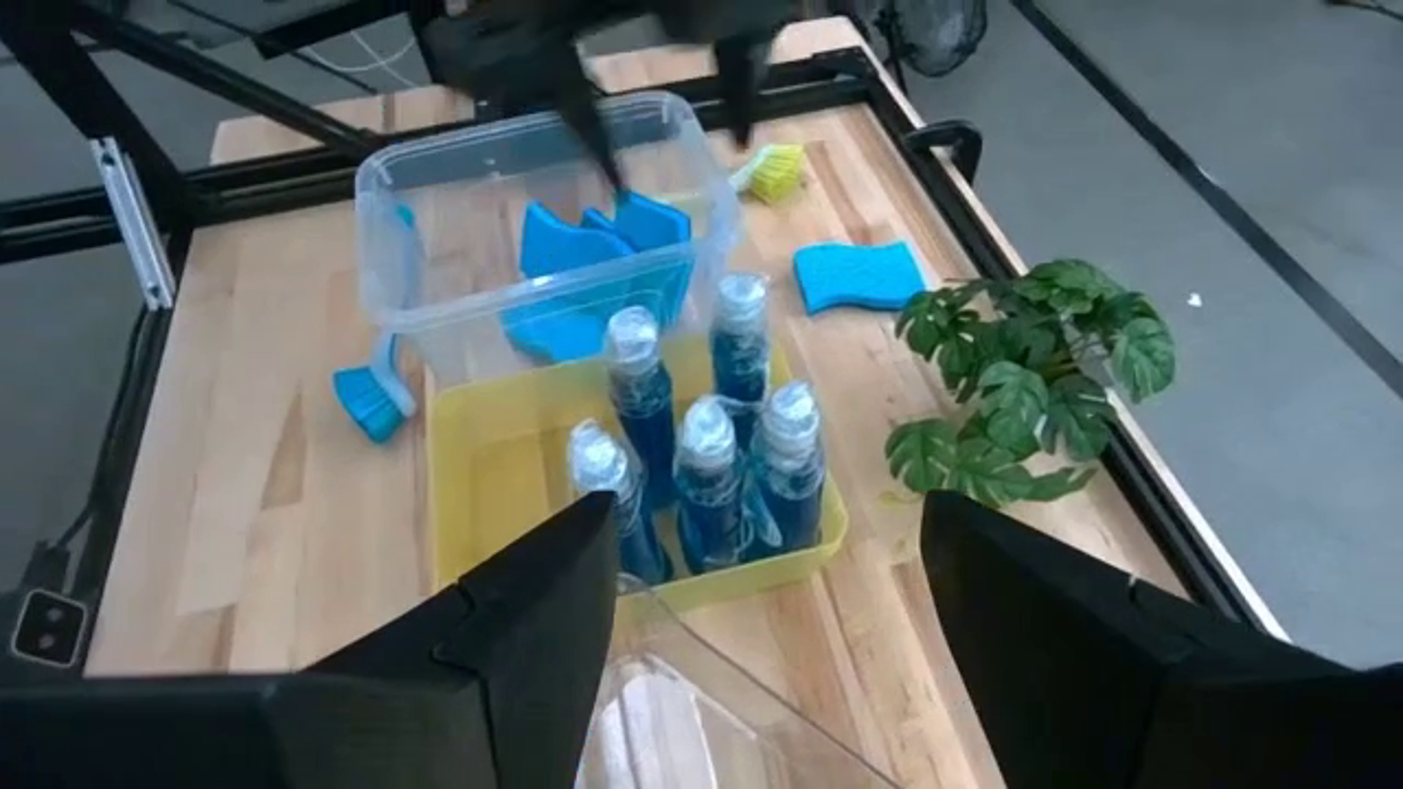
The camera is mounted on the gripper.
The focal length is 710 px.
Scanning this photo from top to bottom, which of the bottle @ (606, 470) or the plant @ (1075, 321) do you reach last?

The bottle.

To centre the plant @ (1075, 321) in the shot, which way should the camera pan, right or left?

Right.

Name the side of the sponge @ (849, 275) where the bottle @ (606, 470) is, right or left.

Left.

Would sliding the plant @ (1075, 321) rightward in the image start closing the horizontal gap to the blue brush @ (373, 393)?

No.

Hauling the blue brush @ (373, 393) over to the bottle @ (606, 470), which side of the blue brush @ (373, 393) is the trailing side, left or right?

Left.

